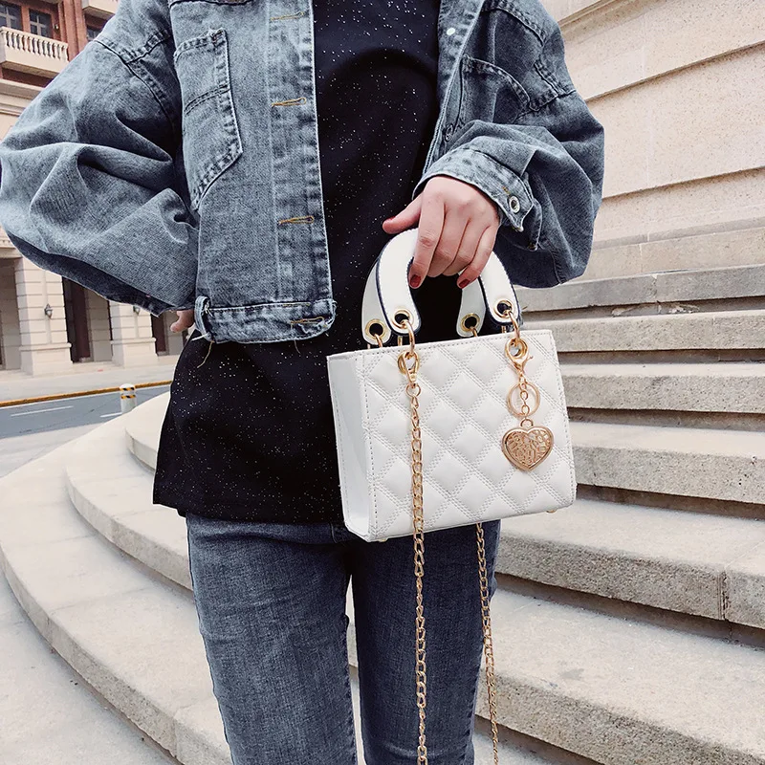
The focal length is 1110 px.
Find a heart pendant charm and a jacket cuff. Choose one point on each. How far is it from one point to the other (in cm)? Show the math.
Heart pendant charm: at (527, 446), depth ≈ 102.9 cm
Jacket cuff: at (487, 183), depth ≈ 101.9 cm
Gap in the image plane ≈ 24.6 cm
Depth gap = 102.9 - 101.9 = 1.0 cm
Distance = √(gap in the image plane² + depth gap²) = √(24.6² + 1.0²) = 24.6 cm
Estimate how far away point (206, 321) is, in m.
1.09
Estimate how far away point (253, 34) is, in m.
1.08
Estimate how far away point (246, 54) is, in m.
1.08
